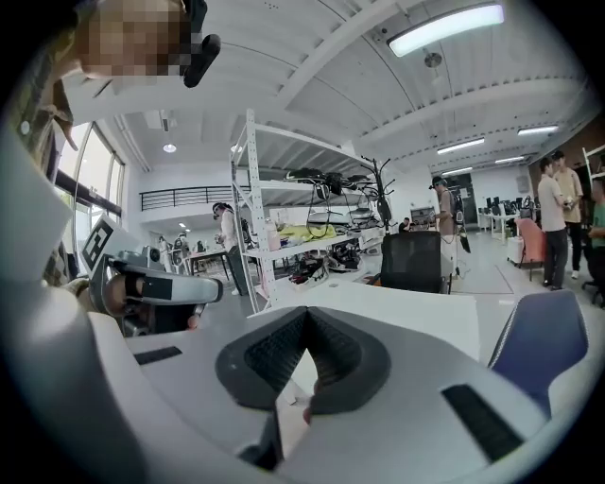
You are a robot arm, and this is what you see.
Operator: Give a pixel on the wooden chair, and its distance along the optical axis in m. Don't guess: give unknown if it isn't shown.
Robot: unknown
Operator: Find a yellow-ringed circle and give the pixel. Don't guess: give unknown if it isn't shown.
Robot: unknown
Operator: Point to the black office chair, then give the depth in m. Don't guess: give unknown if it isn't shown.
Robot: (411, 262), 0.97 m
